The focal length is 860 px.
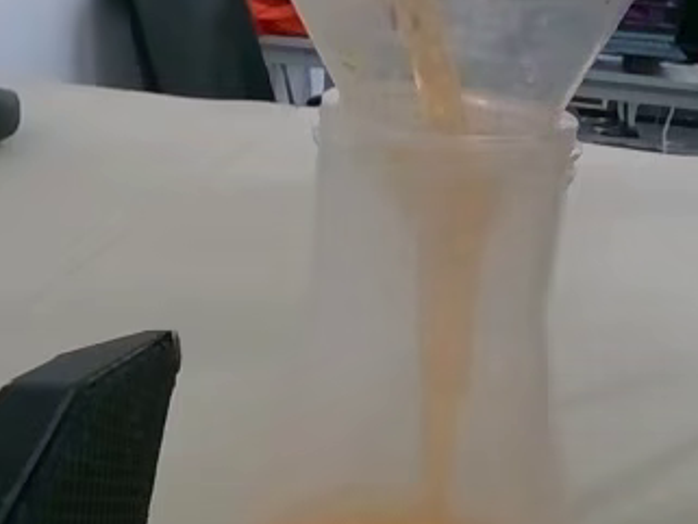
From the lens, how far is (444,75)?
130 millimetres

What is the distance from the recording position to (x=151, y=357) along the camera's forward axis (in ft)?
0.307

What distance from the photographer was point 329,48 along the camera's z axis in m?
0.130

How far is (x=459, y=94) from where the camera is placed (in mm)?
131

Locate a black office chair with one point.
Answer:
(181, 29)

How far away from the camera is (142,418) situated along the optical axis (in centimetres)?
8.9

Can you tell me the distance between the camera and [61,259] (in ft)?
1.402

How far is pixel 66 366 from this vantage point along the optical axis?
0.270 ft
